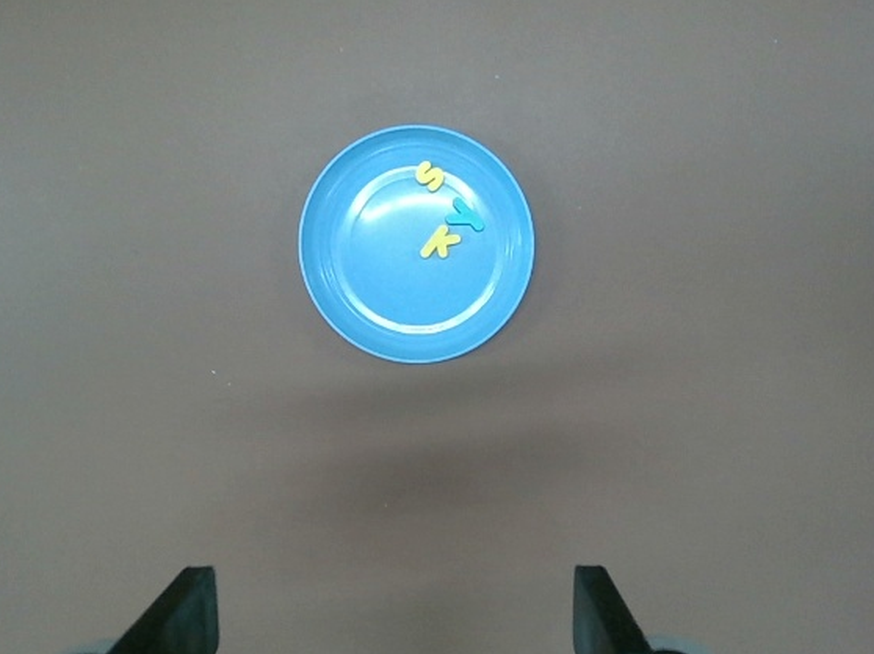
**Question:** What is the depth value of the blue plate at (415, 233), in cm? A rough figure will do. Answer in JSON.
**Answer:** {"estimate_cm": 52}

